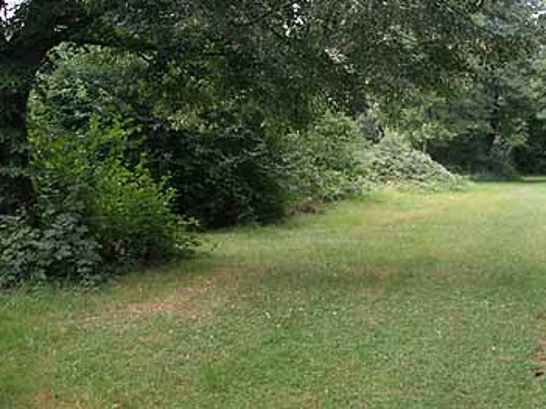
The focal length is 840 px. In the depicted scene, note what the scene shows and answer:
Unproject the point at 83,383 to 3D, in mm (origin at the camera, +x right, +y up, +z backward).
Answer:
(-1376, -1316, -6334)

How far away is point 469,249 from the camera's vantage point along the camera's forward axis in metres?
13.5

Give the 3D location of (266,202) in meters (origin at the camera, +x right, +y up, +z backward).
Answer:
(-0.11, 0.03, -18.34)

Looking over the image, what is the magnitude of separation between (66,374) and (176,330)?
1.56 m

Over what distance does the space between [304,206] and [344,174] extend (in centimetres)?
371

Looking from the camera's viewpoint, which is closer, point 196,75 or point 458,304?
point 458,304

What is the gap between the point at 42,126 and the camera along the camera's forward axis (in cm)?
1161

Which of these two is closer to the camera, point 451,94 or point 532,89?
point 451,94

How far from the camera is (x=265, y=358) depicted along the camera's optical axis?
22.9ft

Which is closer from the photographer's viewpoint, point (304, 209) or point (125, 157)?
point (125, 157)

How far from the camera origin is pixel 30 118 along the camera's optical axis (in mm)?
11817

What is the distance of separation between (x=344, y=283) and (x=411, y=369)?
155 inches

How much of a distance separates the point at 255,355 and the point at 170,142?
10.2 metres

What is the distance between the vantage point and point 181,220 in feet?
41.6

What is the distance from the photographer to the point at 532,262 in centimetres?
1190

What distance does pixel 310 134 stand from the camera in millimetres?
20160

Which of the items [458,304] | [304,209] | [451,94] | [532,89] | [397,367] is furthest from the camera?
[532,89]

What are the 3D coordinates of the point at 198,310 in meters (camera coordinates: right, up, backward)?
(-0.77, -1.11, -8.93)

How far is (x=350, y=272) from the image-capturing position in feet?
37.1

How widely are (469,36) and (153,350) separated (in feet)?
16.7

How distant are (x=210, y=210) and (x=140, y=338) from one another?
388 inches

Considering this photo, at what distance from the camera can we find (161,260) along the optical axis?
40.1 feet

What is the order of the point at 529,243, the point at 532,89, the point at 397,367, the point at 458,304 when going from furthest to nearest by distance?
1. the point at 532,89
2. the point at 529,243
3. the point at 458,304
4. the point at 397,367
